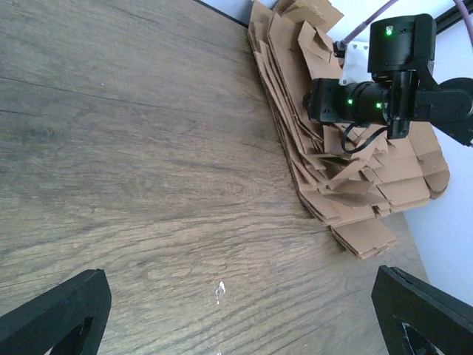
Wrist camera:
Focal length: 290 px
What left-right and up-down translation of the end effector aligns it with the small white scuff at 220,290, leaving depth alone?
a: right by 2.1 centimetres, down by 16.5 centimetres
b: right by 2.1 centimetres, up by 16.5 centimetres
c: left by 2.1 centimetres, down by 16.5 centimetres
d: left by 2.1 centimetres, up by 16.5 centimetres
c: left by 2.1 centimetres, down by 16.5 centimetres
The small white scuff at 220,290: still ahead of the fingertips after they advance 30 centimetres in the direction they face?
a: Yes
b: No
b: No
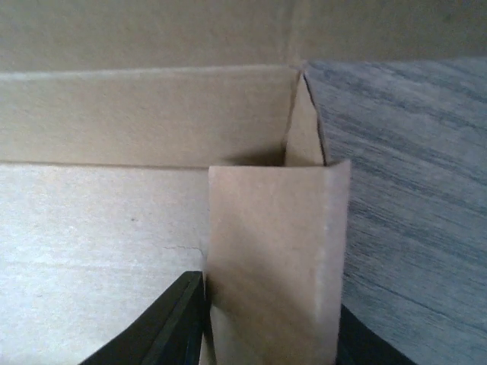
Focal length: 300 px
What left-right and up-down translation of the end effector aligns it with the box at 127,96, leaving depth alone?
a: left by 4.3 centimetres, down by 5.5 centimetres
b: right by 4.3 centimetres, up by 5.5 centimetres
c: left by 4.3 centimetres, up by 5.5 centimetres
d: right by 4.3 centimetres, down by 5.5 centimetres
c: left by 4.3 centimetres, up by 5.5 centimetres
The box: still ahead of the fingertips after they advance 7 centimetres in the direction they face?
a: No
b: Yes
a: No
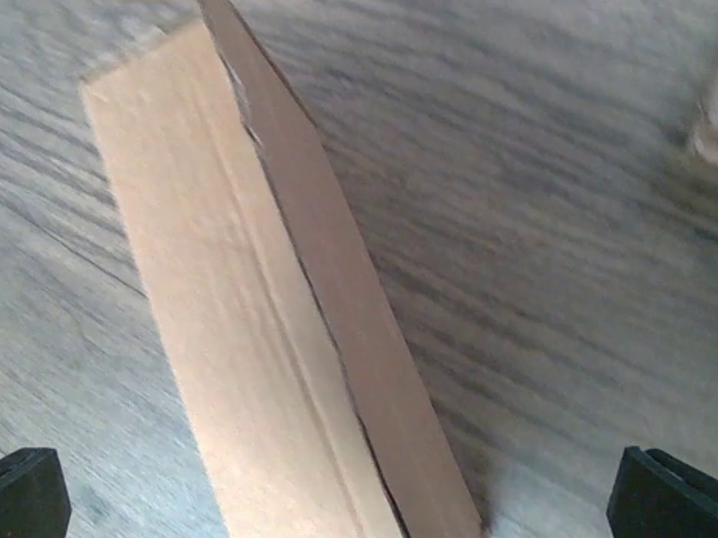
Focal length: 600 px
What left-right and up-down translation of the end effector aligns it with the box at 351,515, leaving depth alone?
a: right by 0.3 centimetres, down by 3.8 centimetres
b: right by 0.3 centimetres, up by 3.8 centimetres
a: right by 0.3 centimetres, down by 3.8 centimetres
